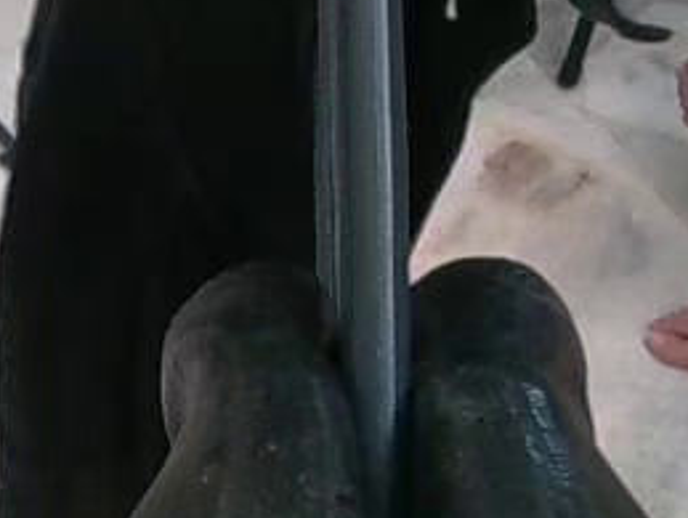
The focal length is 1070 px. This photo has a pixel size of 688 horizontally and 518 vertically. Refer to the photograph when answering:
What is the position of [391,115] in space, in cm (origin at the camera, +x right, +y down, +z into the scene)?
(0.4, -1.2, 9.0)

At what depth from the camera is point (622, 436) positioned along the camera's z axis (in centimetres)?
95.0

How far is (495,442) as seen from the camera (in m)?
0.07

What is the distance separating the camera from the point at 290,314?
8.4 cm

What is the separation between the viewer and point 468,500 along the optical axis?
0.07 metres

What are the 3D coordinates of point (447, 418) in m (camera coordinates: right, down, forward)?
(0.007, 0.011, 0.072)

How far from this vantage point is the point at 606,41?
1258 mm

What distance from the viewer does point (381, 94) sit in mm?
90

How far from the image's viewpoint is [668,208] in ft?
3.66

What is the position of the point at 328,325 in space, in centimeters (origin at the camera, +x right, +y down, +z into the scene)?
(-0.1, 0.5, 8.4)

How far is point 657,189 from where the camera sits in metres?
1.13

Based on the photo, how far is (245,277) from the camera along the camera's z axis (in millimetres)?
91
